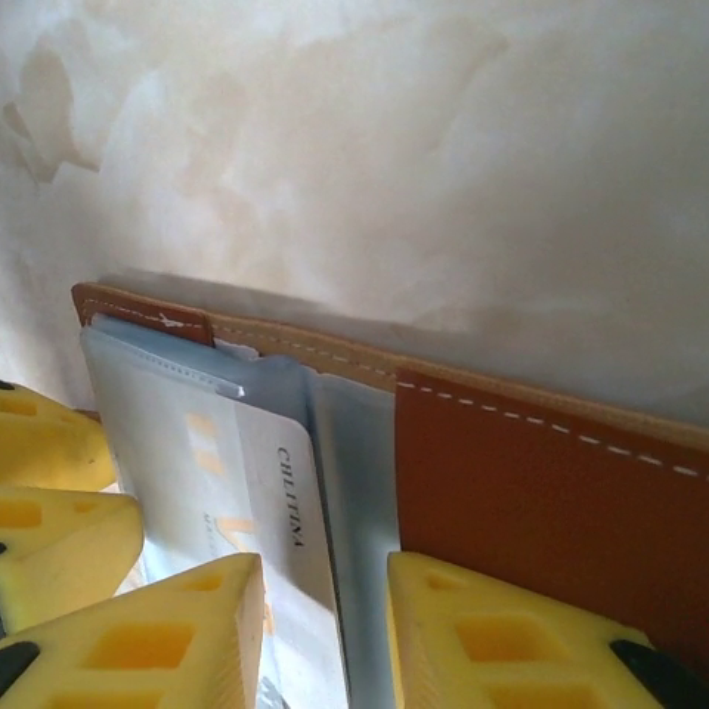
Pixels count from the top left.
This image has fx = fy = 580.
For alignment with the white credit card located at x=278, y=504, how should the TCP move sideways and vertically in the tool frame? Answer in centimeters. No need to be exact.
left 1, then up 1
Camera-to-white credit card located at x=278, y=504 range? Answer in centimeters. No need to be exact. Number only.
9
